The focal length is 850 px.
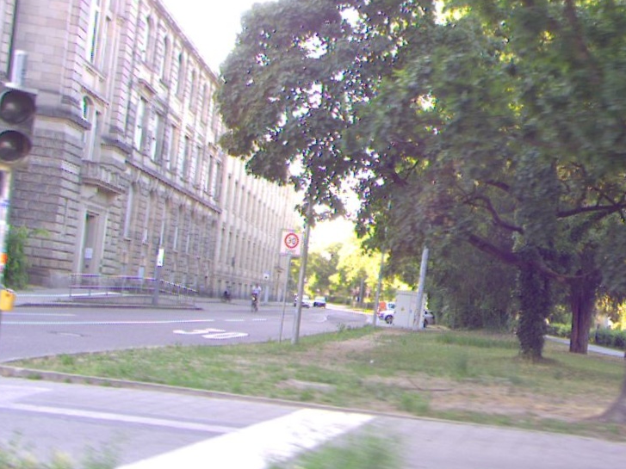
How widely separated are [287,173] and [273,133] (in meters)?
4.79

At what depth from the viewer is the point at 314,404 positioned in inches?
437

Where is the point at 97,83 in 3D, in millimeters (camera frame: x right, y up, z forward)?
(-9119, 6307, 42415)

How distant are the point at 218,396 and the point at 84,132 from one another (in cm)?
2986

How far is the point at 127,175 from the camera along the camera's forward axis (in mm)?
48781

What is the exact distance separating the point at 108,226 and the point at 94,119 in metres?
4.65

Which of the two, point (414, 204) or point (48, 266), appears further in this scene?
point (48, 266)

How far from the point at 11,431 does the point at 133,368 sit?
16.6 ft

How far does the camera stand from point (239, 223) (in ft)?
270

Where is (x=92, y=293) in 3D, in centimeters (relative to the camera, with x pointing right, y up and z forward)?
(-891, -257, 3893)

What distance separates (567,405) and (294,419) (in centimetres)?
477

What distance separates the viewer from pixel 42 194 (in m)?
37.2

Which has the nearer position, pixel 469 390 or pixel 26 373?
pixel 26 373

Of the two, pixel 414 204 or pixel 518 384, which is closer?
pixel 518 384

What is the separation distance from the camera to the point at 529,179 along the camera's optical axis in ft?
53.0

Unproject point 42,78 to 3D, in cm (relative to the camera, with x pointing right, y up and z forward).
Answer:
(-1008, 565, 3759)

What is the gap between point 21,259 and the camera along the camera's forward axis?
111ft

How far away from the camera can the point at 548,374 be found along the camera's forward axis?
18352mm

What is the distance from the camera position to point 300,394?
1177 cm

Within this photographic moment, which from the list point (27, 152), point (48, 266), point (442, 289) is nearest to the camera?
point (27, 152)

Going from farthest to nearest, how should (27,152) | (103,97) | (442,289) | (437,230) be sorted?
1. (442,289)
2. (103,97)
3. (437,230)
4. (27,152)

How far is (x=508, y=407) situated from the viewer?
11.8 m

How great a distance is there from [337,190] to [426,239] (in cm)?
699
